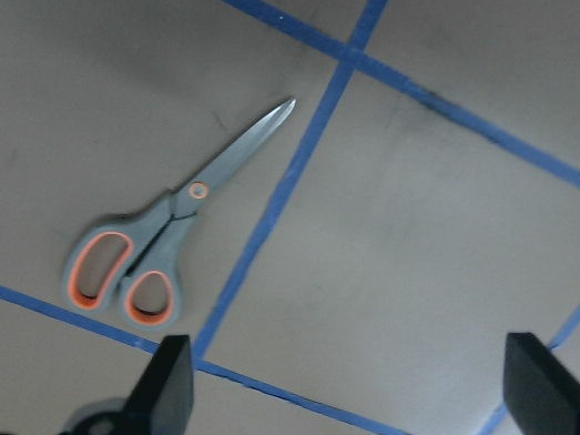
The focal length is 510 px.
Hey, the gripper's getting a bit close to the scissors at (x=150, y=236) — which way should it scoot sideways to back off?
Right
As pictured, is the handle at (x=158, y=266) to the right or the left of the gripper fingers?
Left
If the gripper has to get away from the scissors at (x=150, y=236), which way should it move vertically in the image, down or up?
Down
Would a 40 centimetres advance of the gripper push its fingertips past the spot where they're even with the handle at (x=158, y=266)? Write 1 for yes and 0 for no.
1
